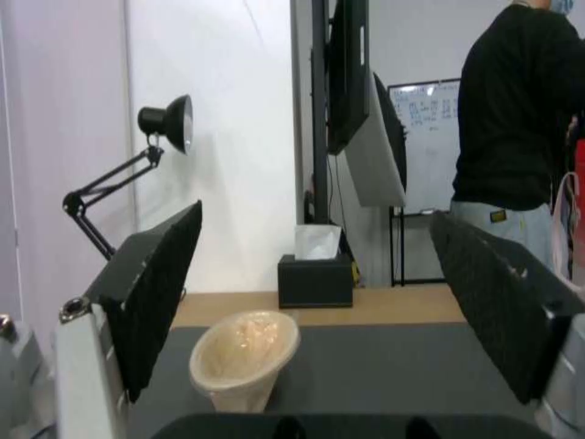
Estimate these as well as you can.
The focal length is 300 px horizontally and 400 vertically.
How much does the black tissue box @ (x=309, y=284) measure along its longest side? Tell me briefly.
Around 196 mm long.
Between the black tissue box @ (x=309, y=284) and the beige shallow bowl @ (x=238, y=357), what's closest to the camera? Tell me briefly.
Going with the beige shallow bowl.
